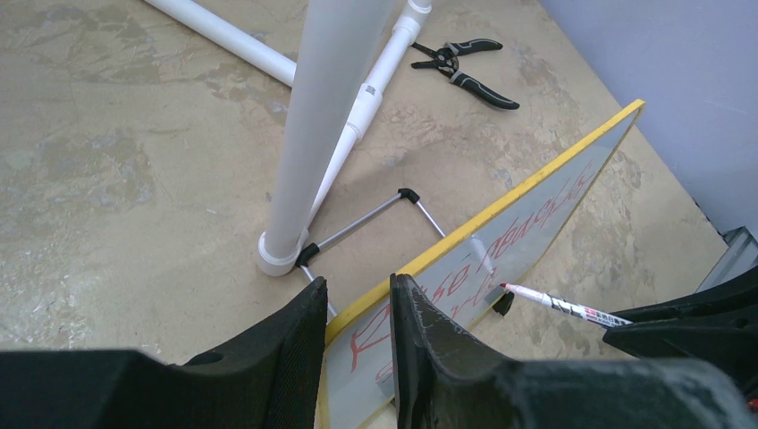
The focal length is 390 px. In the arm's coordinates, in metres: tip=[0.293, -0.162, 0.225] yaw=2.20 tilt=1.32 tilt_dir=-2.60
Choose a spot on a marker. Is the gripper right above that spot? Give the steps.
Marker: at (595, 316)
Going straight down, the gripper lands at: (291, 351)
Offset right in the image ≈ 0.211 m
Offset up in the image ≈ 0.020 m
Image right, in the arm's axes = (cos(yaw), sin(yaw)) = (cos(2.20), sin(2.20)) = (-0.589, 0.808)
Image up, in the arm's axes = (-sin(yaw), cos(yaw)) = (-0.808, -0.589)
Move = offset right × image right + offset up × image up = 0.211 × (-0.589, 0.808) + 0.020 × (-0.808, -0.589) = (-0.140, 0.159) m
New position = tip + move = (0.293, -0.162) + (-0.140, 0.159) = (0.153, -0.003) m
Distance to move = √((-0.140)² + 0.159²) = 0.212 m
Lined up (within 0.02 m)? 0.212 ≥ 0.02, so no
